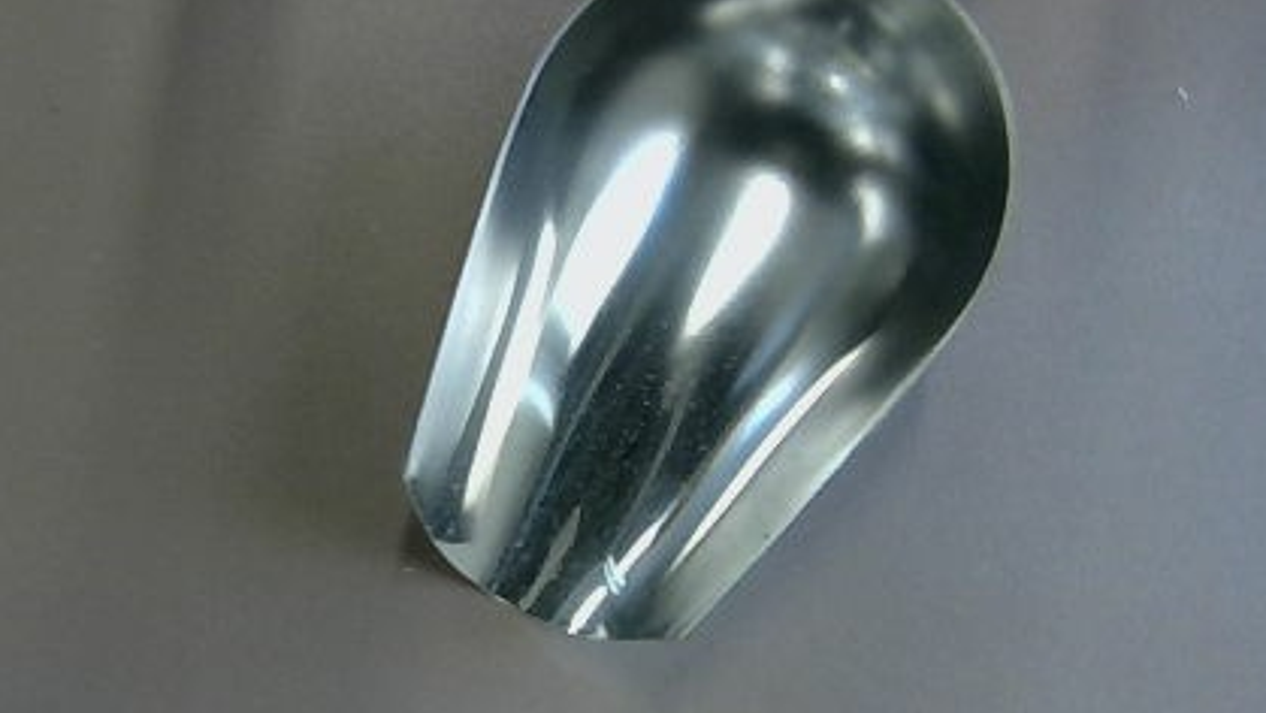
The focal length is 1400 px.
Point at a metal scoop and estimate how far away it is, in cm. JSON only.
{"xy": [735, 240], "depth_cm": 29.3}
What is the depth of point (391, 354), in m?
0.314
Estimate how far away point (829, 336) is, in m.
0.287
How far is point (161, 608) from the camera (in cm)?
31.1
